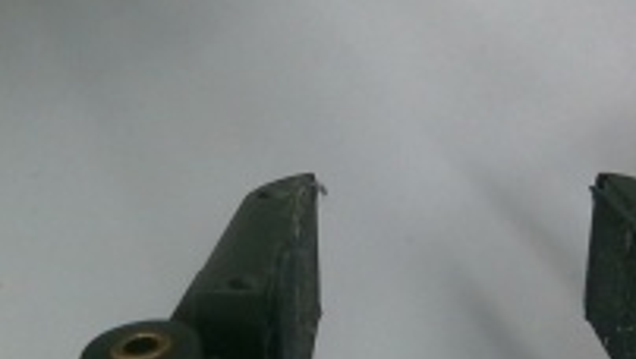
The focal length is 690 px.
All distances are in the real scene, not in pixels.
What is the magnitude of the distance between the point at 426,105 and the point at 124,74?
0.111 m

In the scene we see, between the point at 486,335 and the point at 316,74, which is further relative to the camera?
the point at 316,74

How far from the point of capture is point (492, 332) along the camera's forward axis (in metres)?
0.151

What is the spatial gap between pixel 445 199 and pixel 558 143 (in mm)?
33

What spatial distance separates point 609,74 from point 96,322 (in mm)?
154

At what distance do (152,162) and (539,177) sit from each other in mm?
117

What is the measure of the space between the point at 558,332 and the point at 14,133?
0.631 feet

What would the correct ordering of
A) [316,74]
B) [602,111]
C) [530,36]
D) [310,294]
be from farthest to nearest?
[316,74]
[530,36]
[602,111]
[310,294]

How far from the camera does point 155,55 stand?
9.63 inches

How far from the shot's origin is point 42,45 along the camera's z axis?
26.9 cm

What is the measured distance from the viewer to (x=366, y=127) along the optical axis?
195mm

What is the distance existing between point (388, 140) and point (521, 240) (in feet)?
0.161

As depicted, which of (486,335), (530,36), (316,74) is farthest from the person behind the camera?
(316,74)

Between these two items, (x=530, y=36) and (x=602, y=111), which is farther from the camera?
(x=530, y=36)

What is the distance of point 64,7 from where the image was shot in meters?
0.278

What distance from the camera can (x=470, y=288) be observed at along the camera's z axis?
158mm

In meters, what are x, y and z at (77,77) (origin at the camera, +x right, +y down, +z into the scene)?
(-0.083, -0.036, 0.252)

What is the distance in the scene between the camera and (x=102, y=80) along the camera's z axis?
247mm

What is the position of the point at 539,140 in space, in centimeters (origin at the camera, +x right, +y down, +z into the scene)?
(5.8, -1.0, 17.3)

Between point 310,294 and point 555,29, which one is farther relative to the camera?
point 555,29

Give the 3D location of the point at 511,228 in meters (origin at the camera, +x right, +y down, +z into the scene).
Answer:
(0.047, 0.012, 0.163)

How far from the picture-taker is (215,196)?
20.1 centimetres

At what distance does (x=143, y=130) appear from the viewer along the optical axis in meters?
0.226
